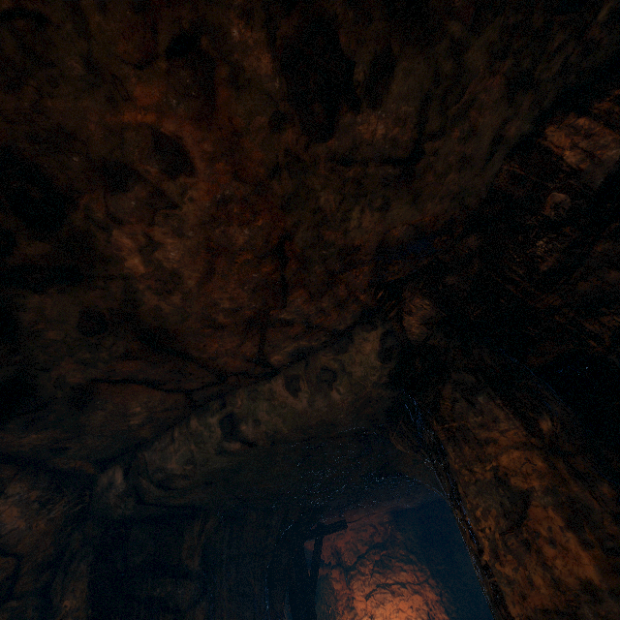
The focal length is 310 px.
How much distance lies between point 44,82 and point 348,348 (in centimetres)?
377

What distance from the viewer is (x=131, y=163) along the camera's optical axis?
7.82 ft

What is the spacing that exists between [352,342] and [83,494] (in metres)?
5.09

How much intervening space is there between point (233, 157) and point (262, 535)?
7.65 meters

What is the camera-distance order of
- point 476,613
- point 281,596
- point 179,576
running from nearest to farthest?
point 179,576
point 281,596
point 476,613

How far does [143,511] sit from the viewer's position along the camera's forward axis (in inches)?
204

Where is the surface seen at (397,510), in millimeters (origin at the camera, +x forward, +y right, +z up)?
(10844, 3067, -6998)

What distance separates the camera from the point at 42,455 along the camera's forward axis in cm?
455

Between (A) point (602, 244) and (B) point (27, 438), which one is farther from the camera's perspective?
(B) point (27, 438)

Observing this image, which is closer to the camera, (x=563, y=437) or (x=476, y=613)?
(x=563, y=437)

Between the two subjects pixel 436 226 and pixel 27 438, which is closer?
pixel 436 226

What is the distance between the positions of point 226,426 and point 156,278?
2651 millimetres

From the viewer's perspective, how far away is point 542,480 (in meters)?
2.58

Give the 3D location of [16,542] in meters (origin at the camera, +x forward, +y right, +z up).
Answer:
(4.39, -4.15, -3.28)

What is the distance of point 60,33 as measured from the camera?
5.85 feet

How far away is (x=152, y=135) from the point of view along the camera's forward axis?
89.7 inches

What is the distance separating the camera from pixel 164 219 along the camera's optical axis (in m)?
2.74

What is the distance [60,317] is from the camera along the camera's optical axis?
315 centimetres

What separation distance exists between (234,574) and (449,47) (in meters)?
8.88

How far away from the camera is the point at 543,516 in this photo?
2.44 meters

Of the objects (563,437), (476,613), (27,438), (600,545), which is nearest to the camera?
(600,545)

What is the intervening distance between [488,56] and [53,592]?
27.2 feet

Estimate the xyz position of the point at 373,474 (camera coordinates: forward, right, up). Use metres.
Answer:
(6.46, 1.32, -3.42)
